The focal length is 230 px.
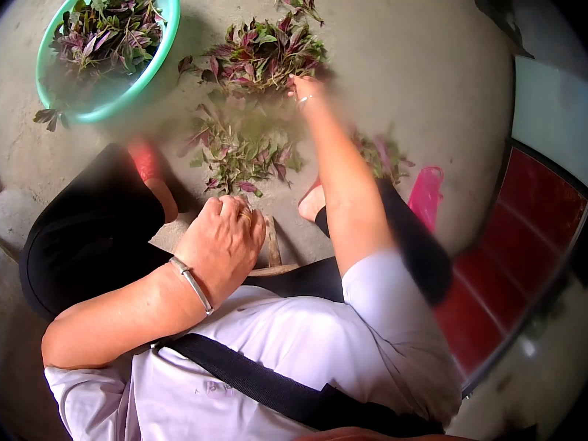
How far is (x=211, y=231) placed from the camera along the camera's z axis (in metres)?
0.193

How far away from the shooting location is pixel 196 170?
52.0cm

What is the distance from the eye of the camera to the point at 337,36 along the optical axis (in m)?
0.439

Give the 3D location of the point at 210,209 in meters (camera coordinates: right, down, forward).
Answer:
(-0.080, -0.010, 0.207)

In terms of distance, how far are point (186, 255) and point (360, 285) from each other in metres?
0.174

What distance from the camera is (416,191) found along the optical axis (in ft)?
2.553

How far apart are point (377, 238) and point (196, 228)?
0.196 meters

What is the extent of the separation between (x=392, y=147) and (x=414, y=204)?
266 millimetres

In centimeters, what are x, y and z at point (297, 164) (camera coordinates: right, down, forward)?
(1.1, -15.3, 60.3)

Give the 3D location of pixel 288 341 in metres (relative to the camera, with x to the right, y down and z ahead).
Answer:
(-0.004, 0.106, 0.178)

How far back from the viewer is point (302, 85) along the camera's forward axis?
1.250ft

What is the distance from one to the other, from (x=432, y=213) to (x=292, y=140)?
572 millimetres

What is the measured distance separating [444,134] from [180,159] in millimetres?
932

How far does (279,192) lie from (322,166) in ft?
1.040

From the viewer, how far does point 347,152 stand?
31.0cm

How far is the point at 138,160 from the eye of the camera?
0.425m

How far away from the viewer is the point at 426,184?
2.376 feet

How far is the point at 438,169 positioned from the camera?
77.7cm
